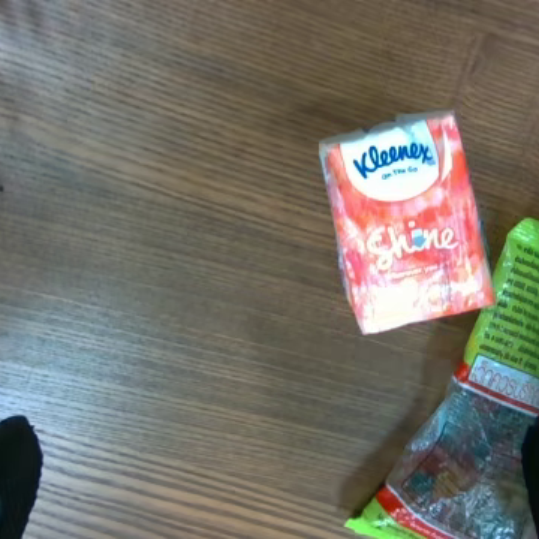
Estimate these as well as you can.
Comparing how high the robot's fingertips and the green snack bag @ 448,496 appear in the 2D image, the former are higher.
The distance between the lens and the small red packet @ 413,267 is 18.0 cm.
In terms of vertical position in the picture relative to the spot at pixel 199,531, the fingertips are further up.
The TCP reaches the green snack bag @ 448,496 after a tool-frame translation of 7.4 cm to the right, 11.3 cm down and 7.9 cm forward.
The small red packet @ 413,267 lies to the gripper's right.
